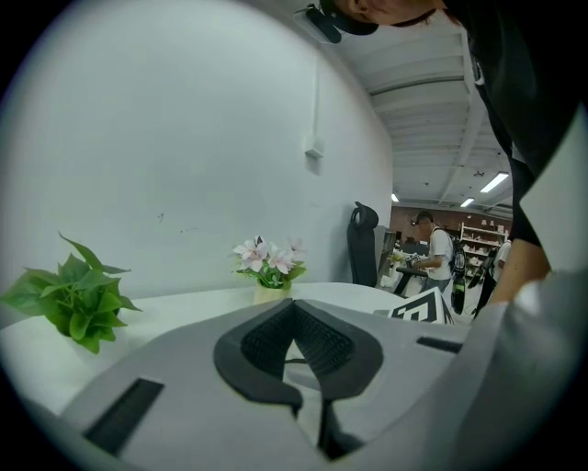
Along the camera's viewing axis, the point at (359, 299) is 44.2 cm out.
As the crow flies, the point at (311, 215) to the point at (230, 233) is 38.1 cm.
The point at (311, 215) is at a depth of 65.0 cm.
